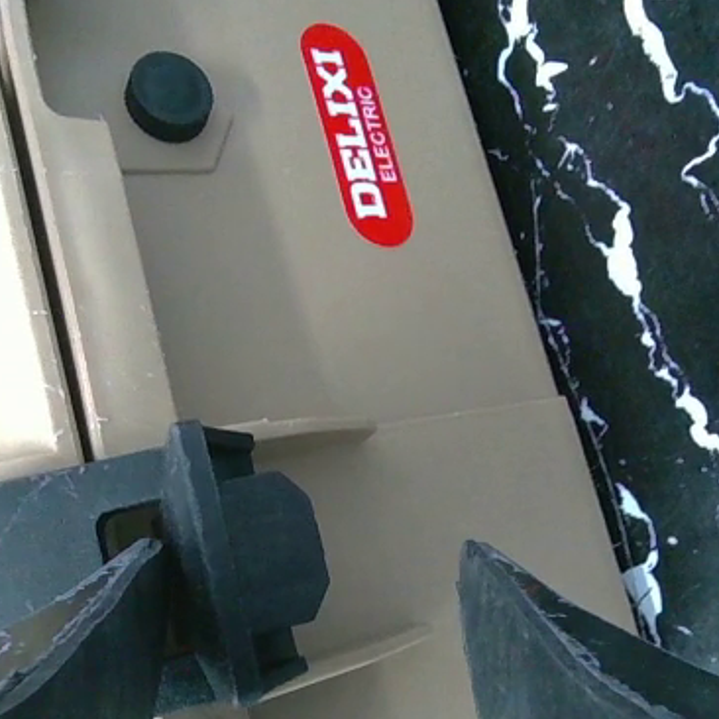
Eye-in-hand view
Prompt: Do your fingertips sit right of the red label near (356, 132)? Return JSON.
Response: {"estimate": false}

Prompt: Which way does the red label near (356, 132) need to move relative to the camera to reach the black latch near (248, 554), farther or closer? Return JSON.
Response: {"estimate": "closer"}

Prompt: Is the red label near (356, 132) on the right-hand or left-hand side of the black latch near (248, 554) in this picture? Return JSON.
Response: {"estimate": "right"}

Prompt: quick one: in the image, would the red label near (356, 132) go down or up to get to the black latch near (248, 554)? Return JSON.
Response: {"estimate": "down"}

